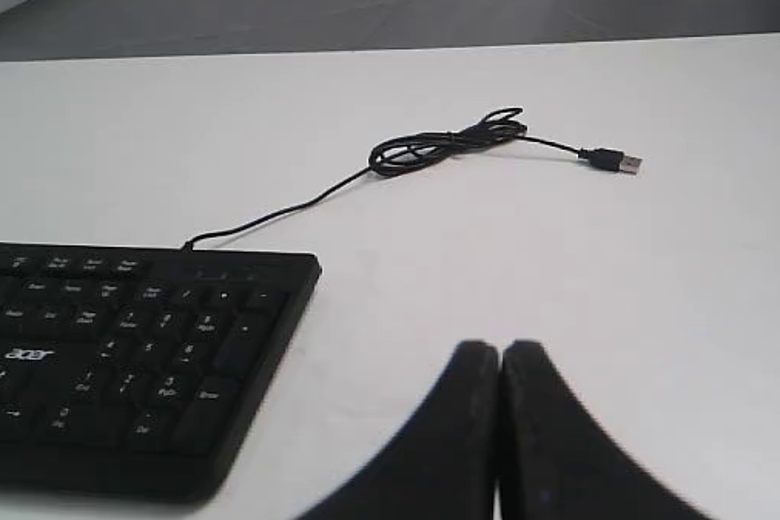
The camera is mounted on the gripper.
Query: Relative to my fingertips, how far to the side is the keyboard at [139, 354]? (in centimetres)
Result: 15.8 cm to the left
Query: how far forward must the claw go to be level with the keyboard
(in centimetres)
Result: Approximately 20.6 cm
